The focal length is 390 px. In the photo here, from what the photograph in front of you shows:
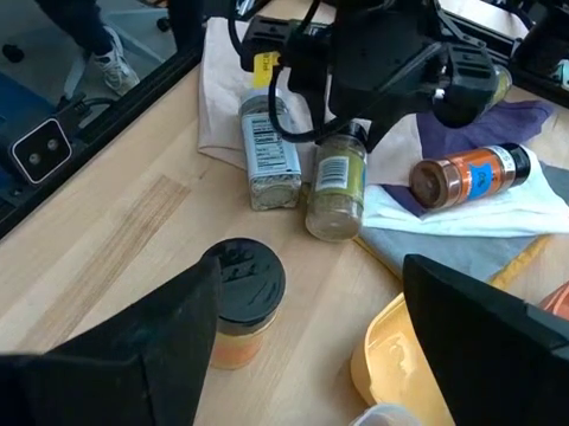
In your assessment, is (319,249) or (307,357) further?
(319,249)

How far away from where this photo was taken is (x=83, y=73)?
1507mm

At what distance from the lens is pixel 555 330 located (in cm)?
6.6

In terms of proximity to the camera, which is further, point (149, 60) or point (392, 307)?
point (149, 60)

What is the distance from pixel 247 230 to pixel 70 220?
143 mm

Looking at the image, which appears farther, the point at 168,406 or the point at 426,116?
the point at 426,116

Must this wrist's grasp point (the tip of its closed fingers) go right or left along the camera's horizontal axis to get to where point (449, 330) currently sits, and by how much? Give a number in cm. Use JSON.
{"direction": "right", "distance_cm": 2.9}

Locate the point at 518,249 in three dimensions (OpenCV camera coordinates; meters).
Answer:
(0.206, 0.032, 0.346)

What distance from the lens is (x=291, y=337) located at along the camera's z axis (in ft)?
0.938

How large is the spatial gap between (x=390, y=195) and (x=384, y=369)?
15.3 centimetres

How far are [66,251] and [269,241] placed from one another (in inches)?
6.26

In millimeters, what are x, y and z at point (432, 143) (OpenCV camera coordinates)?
(148, -70, 394)

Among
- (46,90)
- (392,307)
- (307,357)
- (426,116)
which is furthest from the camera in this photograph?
(46,90)

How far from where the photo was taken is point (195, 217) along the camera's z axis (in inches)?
12.90

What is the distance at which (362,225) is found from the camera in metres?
0.321

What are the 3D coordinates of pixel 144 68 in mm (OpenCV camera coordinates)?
(-547, -565, 1483)

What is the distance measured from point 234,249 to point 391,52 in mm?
158

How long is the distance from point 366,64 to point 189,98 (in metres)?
0.223

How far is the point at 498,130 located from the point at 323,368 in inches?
12.31

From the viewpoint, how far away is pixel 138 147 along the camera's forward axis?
357 mm

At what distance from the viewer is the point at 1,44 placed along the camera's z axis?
1569 mm

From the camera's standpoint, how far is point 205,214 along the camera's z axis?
33.0 cm

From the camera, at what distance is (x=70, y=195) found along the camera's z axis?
12.51 inches

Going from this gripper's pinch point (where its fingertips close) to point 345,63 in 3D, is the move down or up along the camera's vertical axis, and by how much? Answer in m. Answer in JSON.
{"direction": "up", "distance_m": 0.113}

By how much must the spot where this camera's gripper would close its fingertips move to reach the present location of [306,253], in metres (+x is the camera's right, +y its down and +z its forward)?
(0.011, 0.015, 0.217)

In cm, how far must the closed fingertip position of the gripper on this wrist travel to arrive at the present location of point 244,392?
18.5

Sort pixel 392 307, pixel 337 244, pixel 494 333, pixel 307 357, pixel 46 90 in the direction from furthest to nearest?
pixel 46 90, pixel 337 244, pixel 307 357, pixel 392 307, pixel 494 333
